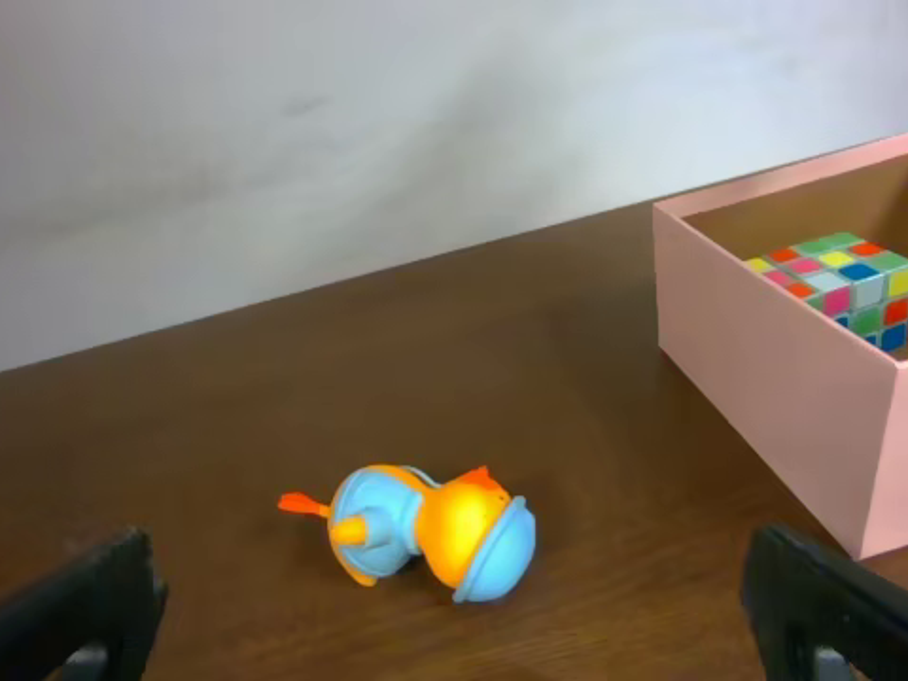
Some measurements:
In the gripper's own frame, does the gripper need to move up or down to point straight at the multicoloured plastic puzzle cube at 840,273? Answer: down
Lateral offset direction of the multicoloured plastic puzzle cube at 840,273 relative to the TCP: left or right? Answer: right
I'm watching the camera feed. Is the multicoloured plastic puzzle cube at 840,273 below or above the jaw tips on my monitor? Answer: above
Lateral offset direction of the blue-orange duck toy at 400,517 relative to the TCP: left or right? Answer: left
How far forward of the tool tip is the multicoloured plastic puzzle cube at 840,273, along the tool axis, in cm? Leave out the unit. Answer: 25.2
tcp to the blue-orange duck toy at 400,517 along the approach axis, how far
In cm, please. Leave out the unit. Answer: 14.3
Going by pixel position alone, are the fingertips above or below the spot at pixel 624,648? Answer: above
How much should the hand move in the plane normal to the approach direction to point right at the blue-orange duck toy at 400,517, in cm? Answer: 2.6 left / 12.0 down
